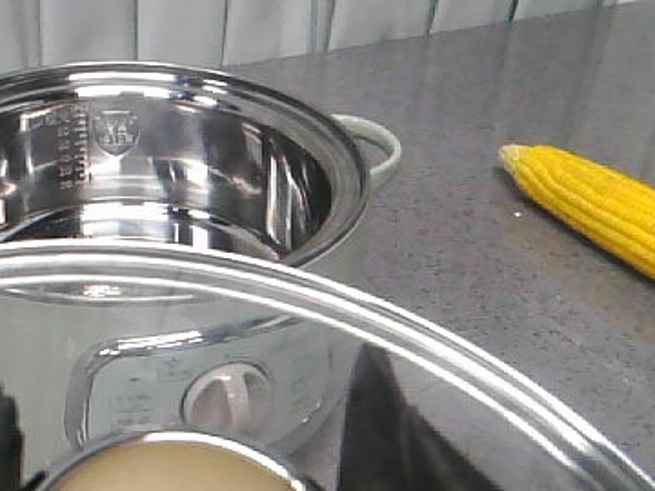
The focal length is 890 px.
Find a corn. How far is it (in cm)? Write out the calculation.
Location: (654, 231)
Edge pixels: (590, 239), (623, 173)
Apparent size = √((623 - 590)² + (239 - 173)²) = 74 px
Real size ≈ 5.1 cm
Distance from the camera = focal length × real size / apparent size = 890 × 5.1 / 74 = 61.3 cm
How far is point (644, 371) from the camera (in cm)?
51.7
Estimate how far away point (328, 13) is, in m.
0.928
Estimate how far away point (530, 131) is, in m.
0.793
